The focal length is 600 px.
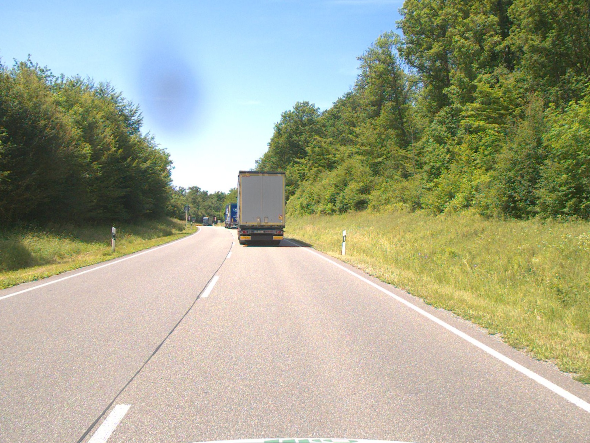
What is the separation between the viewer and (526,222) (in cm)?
2251

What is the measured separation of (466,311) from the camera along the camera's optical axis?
33.0 feet

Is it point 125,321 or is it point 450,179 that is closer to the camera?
point 125,321

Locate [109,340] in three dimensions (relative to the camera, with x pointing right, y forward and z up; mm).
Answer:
(-2323, 7412, -1424)

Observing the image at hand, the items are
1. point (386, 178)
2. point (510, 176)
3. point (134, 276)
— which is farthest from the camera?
point (386, 178)

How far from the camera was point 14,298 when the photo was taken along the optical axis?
11.2m

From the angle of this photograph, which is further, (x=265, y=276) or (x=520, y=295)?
(x=265, y=276)

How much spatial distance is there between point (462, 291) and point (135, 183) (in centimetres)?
4827

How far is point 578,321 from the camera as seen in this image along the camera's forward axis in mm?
9570

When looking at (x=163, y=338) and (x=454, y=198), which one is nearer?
(x=163, y=338)

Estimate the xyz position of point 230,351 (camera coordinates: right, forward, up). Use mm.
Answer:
(-740, 6842, -1420)

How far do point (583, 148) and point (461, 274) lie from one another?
22.8 ft

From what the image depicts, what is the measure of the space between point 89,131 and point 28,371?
131 feet

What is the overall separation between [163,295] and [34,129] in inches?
831

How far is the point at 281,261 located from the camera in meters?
21.6

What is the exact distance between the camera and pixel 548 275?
13.8m

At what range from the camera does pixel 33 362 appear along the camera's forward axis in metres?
6.27

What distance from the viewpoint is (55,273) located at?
1621cm

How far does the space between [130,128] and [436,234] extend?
41831mm

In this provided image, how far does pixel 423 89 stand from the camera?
179 ft

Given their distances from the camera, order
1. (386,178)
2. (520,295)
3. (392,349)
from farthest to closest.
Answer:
(386,178) > (520,295) > (392,349)

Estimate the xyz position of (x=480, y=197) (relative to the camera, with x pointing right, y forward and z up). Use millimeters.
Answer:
(8778, 28445, 1092)

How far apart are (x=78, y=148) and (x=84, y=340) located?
32.6m
